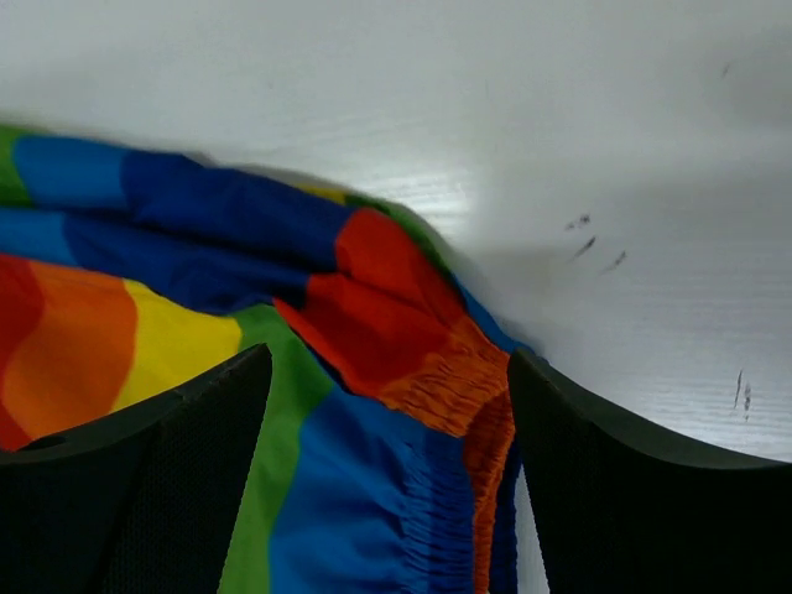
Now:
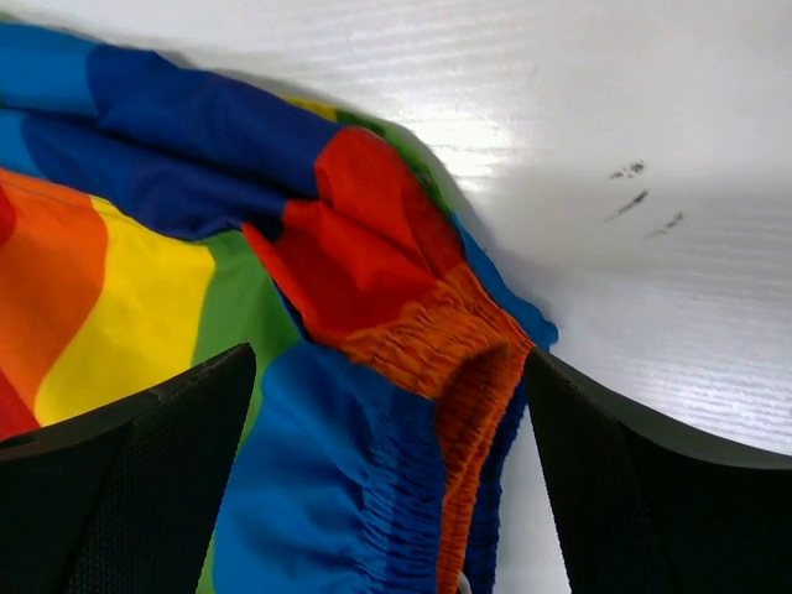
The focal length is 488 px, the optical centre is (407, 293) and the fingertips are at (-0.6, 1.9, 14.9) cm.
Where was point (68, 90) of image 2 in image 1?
[103, 191]
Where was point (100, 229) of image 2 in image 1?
[131, 309]
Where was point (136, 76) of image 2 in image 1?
[167, 176]
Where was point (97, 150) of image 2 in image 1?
[131, 241]
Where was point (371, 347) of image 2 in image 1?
[404, 395]
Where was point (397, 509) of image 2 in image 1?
[434, 532]
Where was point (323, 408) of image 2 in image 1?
[358, 452]
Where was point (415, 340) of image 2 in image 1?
[440, 388]
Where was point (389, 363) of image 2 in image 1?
[421, 409]
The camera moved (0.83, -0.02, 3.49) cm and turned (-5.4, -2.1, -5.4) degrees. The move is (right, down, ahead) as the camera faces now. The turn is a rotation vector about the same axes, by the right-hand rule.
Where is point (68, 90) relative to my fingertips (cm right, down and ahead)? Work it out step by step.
In image 1: (103, 191)
Lens distortion: small
Corrected for the turn = (103, 191) rotated by (5.4, 2.1, 5.4) degrees = (133, 117)
Shift in x = 133 − 68 = 65 px
Pixels from centre = 133 − 407 = -274 px
Depth = (focal length × move right − pixels from centre × move ahead) ÷ shift = (488 × 0.83 − (-274) × 3.49) ÷ 65 = (405.04 − (-956.26)) ÷ 65 = 1361.3 ÷ 65 = 20.9 cm
Right of the camera ≈ -14.7 cm
Down from the camera ≈ -8.8 cm
From the fingertips = (right, down, depth) − fingertips = (-14.7, -8.8, 20.9) − (-0.6, 1.9, 14.9) = (-14.1, -10.7, 6.0) cm
Between the fingers? no
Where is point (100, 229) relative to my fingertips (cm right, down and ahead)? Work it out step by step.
In image 1: (131, 309)
Lens distortion: small
Corrected for the turn = (131, 309) rotated by (5.4, 2.1, 5.4) degrees = (155, 238)
Shift in x = 155 − 100 = 55 px
Pixels from centre = 155 − 407 = -252 px
Depth = (focal length × move right − pixels from centre × move ahead) ÷ shift = (488 × 0.83 − (-252) × 3.49) ÷ 55 = (405.04 − (-879.48)) ÷ 55 = 1284.52 ÷ 55 = 23.4 cm
Right of the camera = (x − centre x) × depth ÷ focal length = (100 − 407) × 23.4 ÷ 488 = -14.7 cm
Down from the camera = (y − centre y) × depth ÷ focal length = (229 − 293) × 23.4 ÷ 488 = -3.1 cm
From the fingertips = (right, down, depth) − fingertips = (-14.7, -3.1, 23.4) − (-0.6, 1.9, 14.9) = (-14.1, -5.0, 8.5) cm
Between the fingers? no
